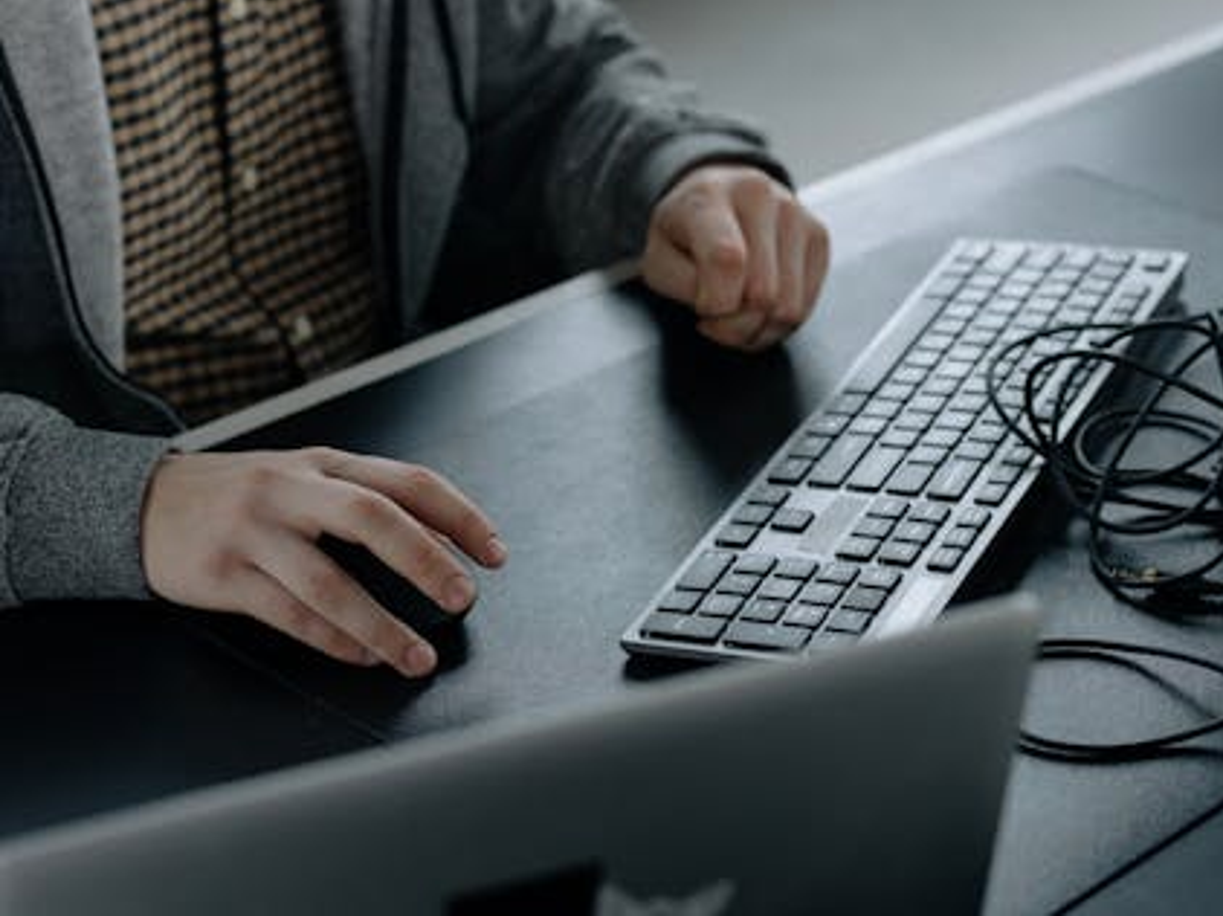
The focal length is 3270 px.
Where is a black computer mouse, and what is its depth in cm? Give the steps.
Pixel: (389, 586)
Edges: (323, 537), (447, 630)
Size in the image = √((447 - 323)² + (630 - 537)²) = 155 px
Physical size ≈ 7.5 cm
Distance from the camera = focal length · physical size / size in the image = 3270 · 7.5 / 155 = 158.2 cm
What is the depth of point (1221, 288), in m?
1.826
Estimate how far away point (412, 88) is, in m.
2.099
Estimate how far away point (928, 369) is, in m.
1.743
